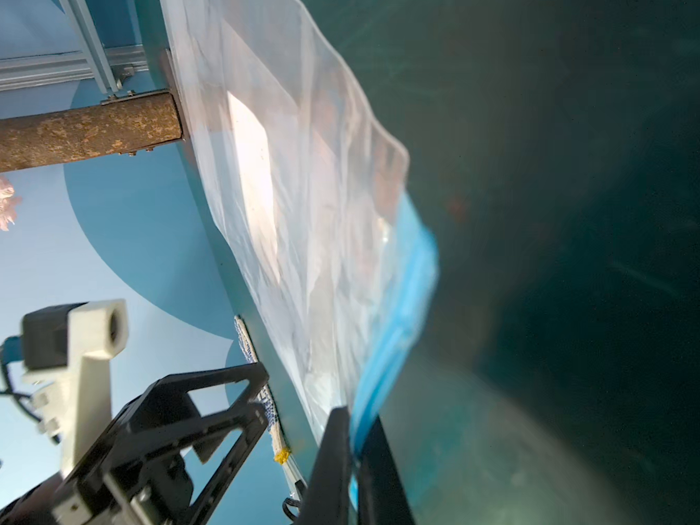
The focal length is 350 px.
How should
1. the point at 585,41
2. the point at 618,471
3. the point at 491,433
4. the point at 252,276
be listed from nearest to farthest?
1. the point at 585,41
2. the point at 618,471
3. the point at 491,433
4. the point at 252,276

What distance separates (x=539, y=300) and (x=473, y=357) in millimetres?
28

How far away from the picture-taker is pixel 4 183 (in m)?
0.369

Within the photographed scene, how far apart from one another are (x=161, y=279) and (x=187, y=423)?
1.827ft

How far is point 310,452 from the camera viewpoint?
370 millimetres

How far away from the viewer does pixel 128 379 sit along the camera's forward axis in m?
0.675

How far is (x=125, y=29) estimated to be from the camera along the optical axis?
1.915ft

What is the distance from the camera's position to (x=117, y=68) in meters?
0.639

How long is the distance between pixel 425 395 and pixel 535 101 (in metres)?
0.090

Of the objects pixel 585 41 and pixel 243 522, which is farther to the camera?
pixel 243 522

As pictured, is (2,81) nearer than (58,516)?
No

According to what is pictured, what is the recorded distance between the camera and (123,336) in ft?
0.716

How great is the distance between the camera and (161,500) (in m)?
0.197

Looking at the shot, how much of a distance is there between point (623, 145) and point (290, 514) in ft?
2.808

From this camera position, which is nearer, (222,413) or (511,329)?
(511,329)

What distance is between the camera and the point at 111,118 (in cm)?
39.8

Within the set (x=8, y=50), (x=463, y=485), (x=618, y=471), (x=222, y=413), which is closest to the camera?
(x=618, y=471)

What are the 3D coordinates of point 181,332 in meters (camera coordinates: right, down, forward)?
(-0.343, 0.129, 0.710)

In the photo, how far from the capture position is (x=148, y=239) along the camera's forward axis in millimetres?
684

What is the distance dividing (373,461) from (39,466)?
32.92 inches

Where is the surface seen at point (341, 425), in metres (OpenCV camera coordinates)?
(-0.002, 0.038, 0.091)

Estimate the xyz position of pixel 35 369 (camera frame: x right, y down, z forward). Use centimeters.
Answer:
(-18.0, 5.7, 19.9)

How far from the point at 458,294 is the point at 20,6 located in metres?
0.762
